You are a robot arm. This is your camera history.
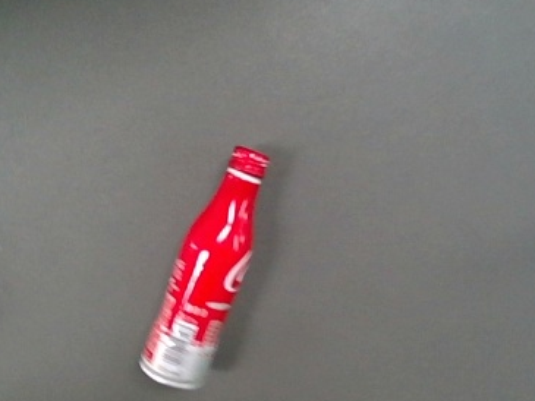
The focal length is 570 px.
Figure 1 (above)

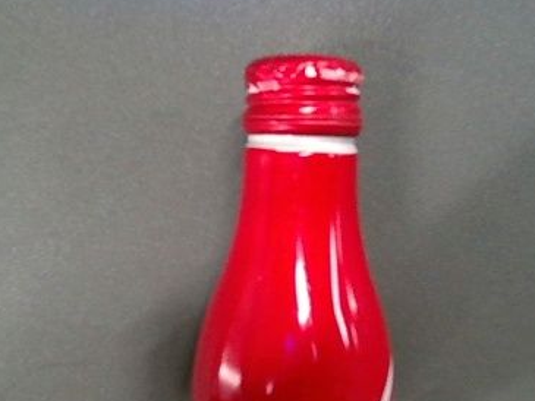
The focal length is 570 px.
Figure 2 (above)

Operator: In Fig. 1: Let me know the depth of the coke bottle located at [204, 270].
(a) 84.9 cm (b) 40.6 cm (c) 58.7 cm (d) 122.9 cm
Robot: (b)
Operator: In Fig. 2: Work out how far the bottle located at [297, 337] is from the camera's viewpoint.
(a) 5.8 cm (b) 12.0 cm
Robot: (b)
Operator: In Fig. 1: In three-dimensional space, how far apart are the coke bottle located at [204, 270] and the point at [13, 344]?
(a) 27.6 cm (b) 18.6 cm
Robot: (b)
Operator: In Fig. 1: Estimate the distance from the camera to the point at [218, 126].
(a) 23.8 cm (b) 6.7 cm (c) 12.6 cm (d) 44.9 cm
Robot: (d)
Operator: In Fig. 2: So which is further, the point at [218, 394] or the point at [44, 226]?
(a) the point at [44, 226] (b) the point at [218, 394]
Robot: (a)
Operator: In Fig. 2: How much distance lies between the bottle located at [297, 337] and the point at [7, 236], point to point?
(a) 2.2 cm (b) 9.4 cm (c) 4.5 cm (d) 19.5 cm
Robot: (b)
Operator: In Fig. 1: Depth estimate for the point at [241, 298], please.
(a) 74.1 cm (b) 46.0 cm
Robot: (b)
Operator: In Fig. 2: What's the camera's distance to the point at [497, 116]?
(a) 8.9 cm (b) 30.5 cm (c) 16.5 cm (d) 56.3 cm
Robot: (c)
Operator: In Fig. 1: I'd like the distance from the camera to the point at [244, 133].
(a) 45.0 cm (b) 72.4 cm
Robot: (a)
